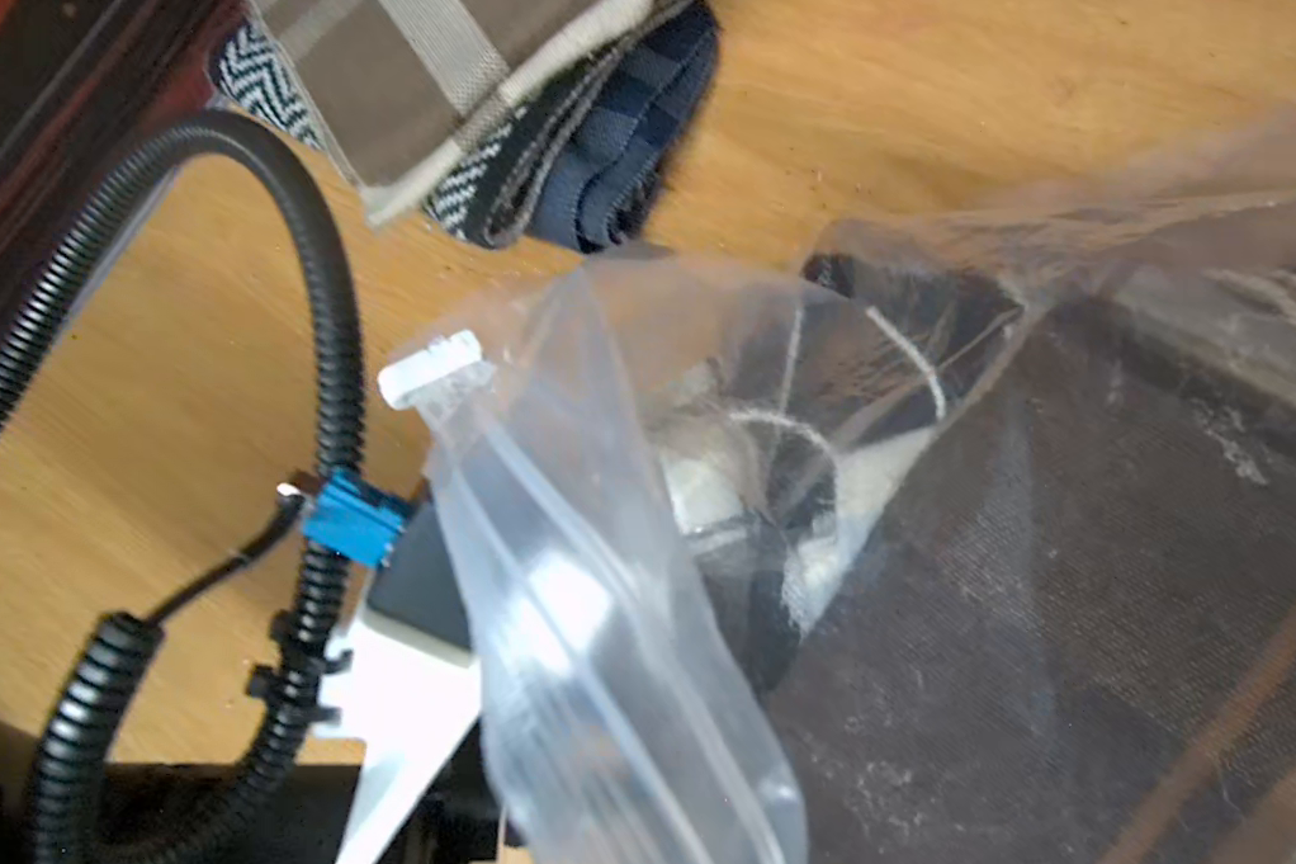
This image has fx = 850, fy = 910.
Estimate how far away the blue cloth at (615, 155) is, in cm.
46.4
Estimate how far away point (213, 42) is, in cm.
60.5
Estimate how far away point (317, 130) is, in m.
0.425
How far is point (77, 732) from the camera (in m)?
0.144
